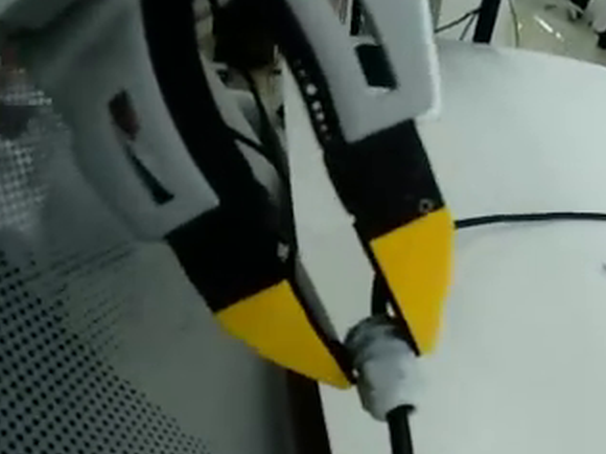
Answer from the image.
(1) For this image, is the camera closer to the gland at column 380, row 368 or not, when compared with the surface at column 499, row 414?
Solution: yes
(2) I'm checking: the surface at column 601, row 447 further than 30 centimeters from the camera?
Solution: no
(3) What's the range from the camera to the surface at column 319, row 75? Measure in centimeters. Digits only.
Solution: 7.7
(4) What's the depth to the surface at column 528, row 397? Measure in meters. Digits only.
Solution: 0.195
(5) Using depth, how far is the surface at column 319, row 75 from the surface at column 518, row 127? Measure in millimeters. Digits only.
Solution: 383
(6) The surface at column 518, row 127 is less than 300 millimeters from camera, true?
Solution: no
